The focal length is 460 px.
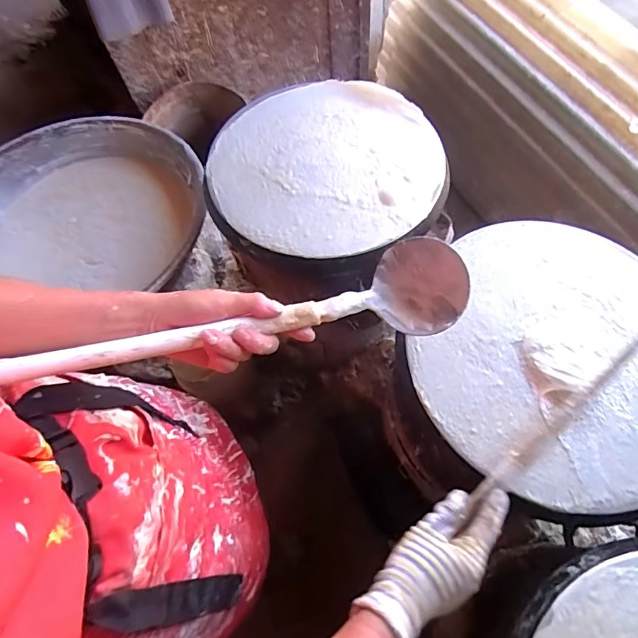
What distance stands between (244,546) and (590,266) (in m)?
0.595

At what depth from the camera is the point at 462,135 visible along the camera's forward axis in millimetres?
1400

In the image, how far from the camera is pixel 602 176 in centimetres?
115.6

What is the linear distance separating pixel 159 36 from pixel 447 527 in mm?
1366

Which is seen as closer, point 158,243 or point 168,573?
point 168,573

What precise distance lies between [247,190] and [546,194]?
3.091 ft

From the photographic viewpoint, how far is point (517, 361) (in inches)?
22.08

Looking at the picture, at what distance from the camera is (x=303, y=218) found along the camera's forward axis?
659 mm

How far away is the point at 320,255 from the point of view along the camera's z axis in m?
0.643

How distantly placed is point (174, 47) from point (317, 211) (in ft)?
3.203

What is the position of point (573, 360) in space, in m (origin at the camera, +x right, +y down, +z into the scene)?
(0.300, 0.046, 0.538)

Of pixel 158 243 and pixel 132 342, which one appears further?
pixel 158 243

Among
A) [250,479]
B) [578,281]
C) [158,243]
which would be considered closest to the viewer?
[578,281]

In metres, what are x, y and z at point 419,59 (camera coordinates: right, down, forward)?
(0.345, -0.892, 1.485)

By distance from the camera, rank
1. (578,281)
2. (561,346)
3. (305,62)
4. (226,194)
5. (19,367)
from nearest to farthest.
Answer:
(19,367) → (561,346) → (578,281) → (226,194) → (305,62)

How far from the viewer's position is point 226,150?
29.32 inches

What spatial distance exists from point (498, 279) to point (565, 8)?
1.264 metres

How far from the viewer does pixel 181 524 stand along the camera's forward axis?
494 mm

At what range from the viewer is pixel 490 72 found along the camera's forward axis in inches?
52.56

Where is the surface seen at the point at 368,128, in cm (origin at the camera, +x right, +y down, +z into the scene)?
(8.4, -32.1, 74.1)

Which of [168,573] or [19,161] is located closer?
[168,573]

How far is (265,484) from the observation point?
4.244ft

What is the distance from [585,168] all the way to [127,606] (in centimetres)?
133.5
